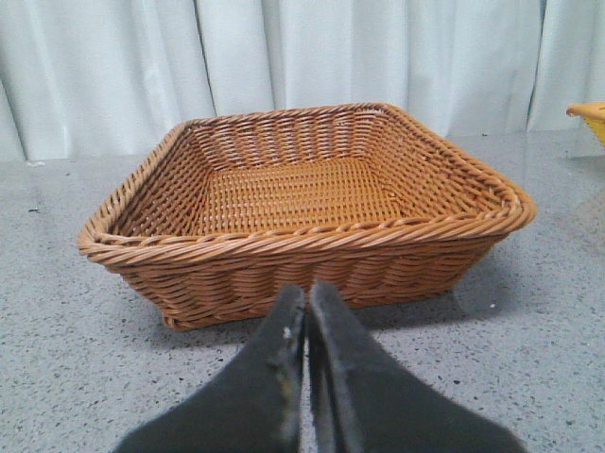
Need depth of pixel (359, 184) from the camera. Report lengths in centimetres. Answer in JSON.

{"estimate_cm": 44.5}

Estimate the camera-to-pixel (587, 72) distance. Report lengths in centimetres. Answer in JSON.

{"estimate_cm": 63.0}

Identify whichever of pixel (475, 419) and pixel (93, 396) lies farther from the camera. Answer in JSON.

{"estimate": "pixel (93, 396)"}

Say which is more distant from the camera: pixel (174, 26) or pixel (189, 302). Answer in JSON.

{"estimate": "pixel (174, 26)"}

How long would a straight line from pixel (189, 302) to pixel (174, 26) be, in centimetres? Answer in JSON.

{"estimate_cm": 44.6}

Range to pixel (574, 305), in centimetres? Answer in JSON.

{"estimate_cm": 27.1}

